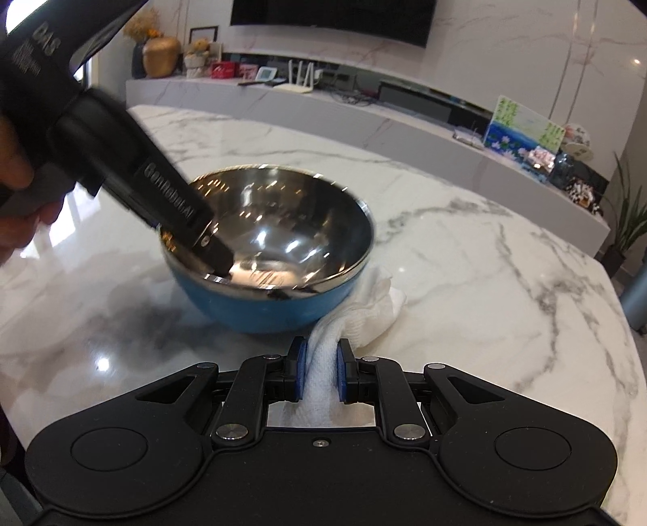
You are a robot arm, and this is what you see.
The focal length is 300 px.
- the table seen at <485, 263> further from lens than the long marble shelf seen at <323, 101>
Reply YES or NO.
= NO.
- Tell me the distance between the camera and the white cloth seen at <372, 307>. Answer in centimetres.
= 16.3
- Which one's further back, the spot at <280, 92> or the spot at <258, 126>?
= spot at <280, 92>
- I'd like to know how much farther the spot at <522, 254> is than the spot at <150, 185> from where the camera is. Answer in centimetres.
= 21.6
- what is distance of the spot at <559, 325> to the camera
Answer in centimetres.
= 24.4
